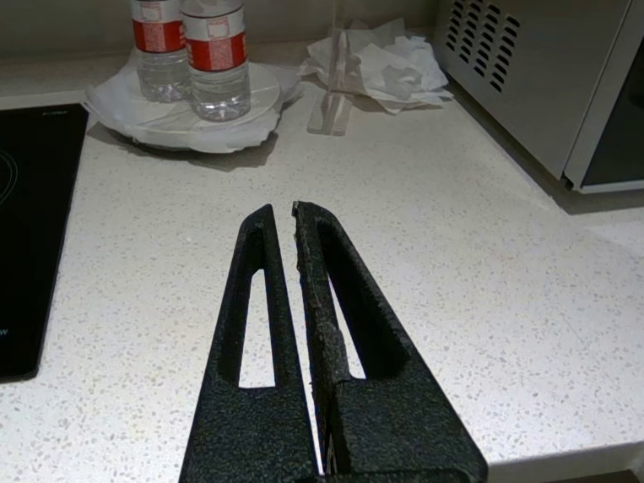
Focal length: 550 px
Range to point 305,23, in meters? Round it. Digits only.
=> 0.75
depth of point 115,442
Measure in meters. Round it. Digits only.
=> 0.33
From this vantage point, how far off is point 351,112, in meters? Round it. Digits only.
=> 0.68
